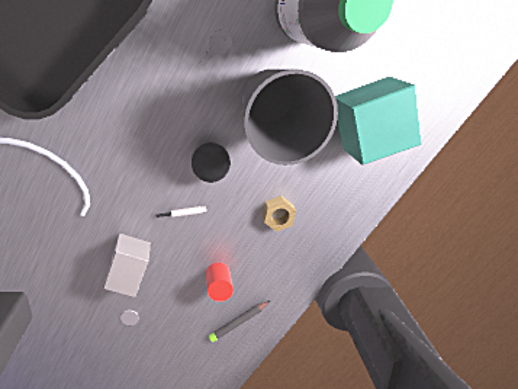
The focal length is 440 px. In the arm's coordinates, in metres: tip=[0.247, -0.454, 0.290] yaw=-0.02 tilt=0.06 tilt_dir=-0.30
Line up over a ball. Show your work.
Ball: pixel (211, 161)
Spot straight below the gripper: (179, 88)
Gap right in the image ≈ 0.029 m
Gap up in the image ≈ -0.061 m
Image right, in the arm's axes = (cos(yaw), sin(yaw)) = (cos(-0.02), sin(-0.02)) = (1.000, -0.020)
Image up, in the arm's axes = (-sin(yaw), cos(yaw)) = (0.020, 1.000)
Move = gap right × image right + gap up × image up = 0.029 × (1.000, -0.020) + (-0.061) × (0.020, 1.000) = (0.028, -0.062) m
Target = tip + move = (0.247, -0.454) + (0.028, -0.062) = (0.275, -0.516) m
Distance to move = √(0.028² + (-0.062)²) = 0.068 m
Lined up before the move (within 0.02 m)? 0.068 ≥ 0.02, so no
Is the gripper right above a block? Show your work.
Block: pixel (379, 119)
Spot straight below the gripper: (179, 88)
Gap right in the image ≈ 0.180 m
Gap up in the image ≈ -0.021 m
Image right, in the arm's axes = (cos(yaw), sin(yaw)) = (cos(-0.02), sin(-0.02)) = (1.000, -0.020)
Image up, in the arm's axes = (-sin(yaw), cos(yaw)) = (0.020, 1.000)
Move = gap right × image right + gap up × image up = 0.180 × (1.000, -0.020) + (-0.021) × (0.020, 1.000) = (0.180, -0.025) m
Target = tip + move = (0.247, -0.454) + (0.180, -0.025) = (0.427, -0.479) m
Distance to move = √(0.180² + (-0.025)²) = 0.182 m
Lined up (within 0.02 m)? 0.182 ≥ 0.02, so no
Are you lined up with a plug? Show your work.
Plug: pixel (183, 212)
Spot straight below the gripper: (179, 88)
Gap right in the image ≈ 0.001 m
Gap up in the image ≈ -0.128 m
Image right, in the arm's axes = (cos(yaw), sin(yaw)) = (cos(-0.02), sin(-0.02)) = (1.000, -0.020)
Image up, in the arm's axes = (-sin(yaw), cos(yaw)) = (0.020, 1.000)
Move = gap right × image right + gap up × image up = 0.001 × (1.000, -0.020) + (-0.128) × (0.020, 1.000) = (-0.002, -0.128) m
Target = tip + move = (0.247, -0.454) + (-0.002, -0.128) = (0.245, -0.582) m
Distance to move = √((-0.002)² + (-0.128)²) = 0.128 m
Lined up (within 0.02 m)? 0.128 ≥ 0.02, so no
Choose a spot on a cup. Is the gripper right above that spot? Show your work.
Cup: pixel (289, 115)
Spot straight below the gripper: (179, 88)
Gap right in the image ≈ 0.109 m
Gap up in the image ≈ -0.025 m
Image right, in the arm's axes = (cos(yaw), sin(yaw)) = (cos(-0.02), sin(-0.02)) = (1.000, -0.020)
Image up, in the arm's axes = (-sin(yaw), cos(yaw)) = (0.020, 1.000)
Move = gap right × image right + gap up × image up = 0.109 × (1.000, -0.020) + (-0.025) × (0.020, 1.000) = (0.108, -0.027) m
Target = tip + move = (0.247, -0.454) + (0.108, -0.027) = (0.355, -0.481) m
Distance to move = √(0.108² + (-0.027)²) = 0.111 m
Lined up (within 0.02 m)? 0.111 ≥ 0.02, so no
